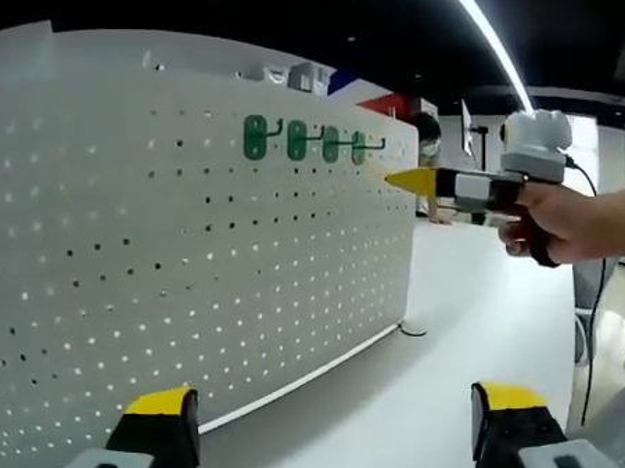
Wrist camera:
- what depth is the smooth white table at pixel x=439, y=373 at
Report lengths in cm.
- About 37.8 cm.
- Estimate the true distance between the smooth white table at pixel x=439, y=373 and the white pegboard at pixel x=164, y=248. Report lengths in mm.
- About 405 mm.
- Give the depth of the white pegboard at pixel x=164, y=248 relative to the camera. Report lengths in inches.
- About 9.1 in.
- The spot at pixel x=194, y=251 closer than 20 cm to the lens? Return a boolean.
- False
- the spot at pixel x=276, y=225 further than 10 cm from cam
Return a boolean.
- True
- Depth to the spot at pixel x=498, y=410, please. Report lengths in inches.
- About 2.8 in.
